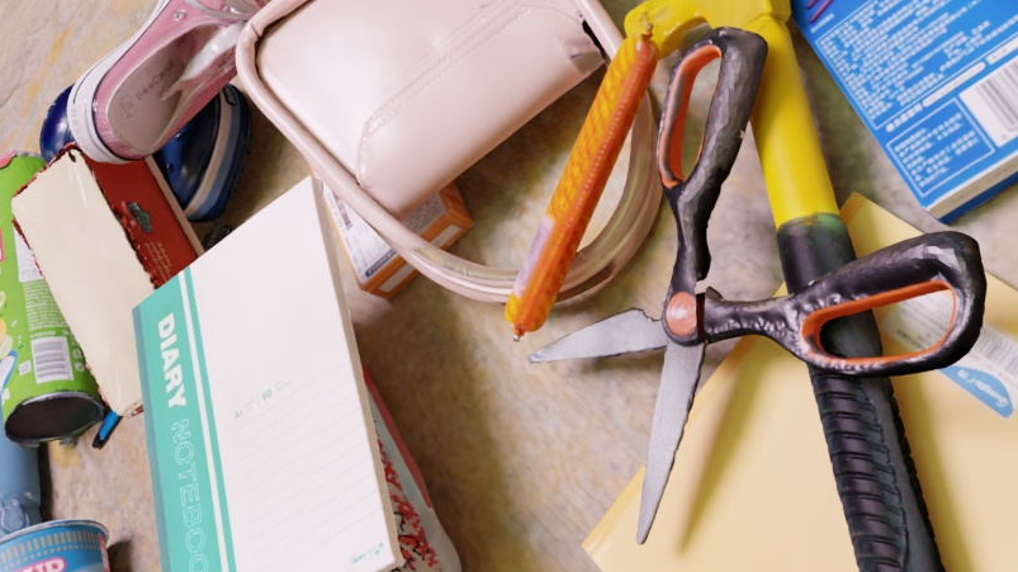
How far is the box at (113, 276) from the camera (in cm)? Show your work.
Edges: (27, 183), (141, 412)
Actual size across the line of sight ≈ 16.4 cm
Apparent size = √((141 - 27)² + (412 - 183)²) = 256 px
Focal length ≈ 1160 px
Distance from the camera = focal length × actual size / apparent size = 1160 × 16.4 / 256 = 74.3 cm
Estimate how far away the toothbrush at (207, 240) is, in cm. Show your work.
Edges: (220, 223), (91, 444)
Actual size across the line of sight ≈ 17.8 cm
Apparent size = √((220 - 91)² + (444 - 223)²) = 256 px
Distance from the camera = focal length × actual size / apparent size = 1160 × 17.8 / 256 = 80.7 cm
